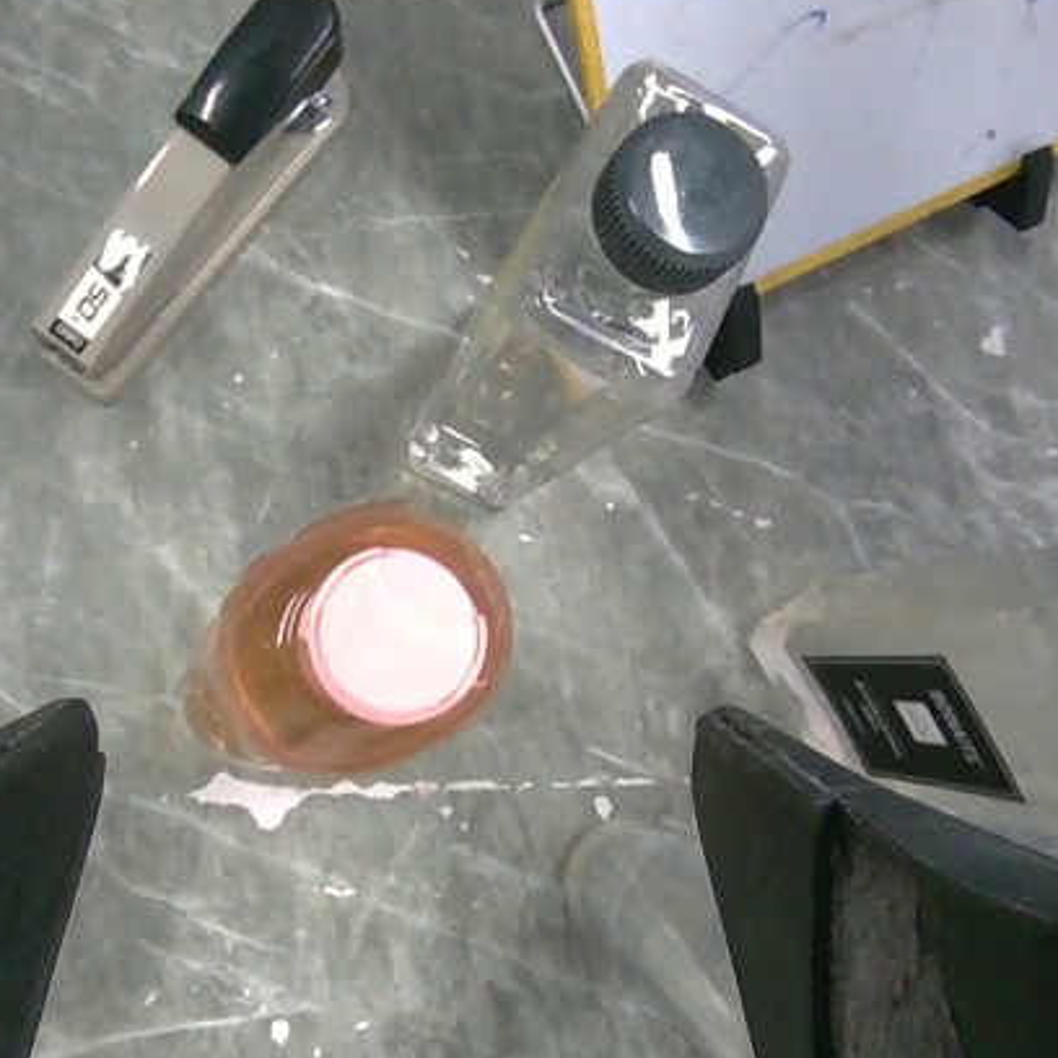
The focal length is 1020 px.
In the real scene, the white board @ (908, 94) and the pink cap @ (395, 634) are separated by 330 mm, point to point.
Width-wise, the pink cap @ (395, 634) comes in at 30 mm.
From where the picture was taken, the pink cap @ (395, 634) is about 171 mm away.
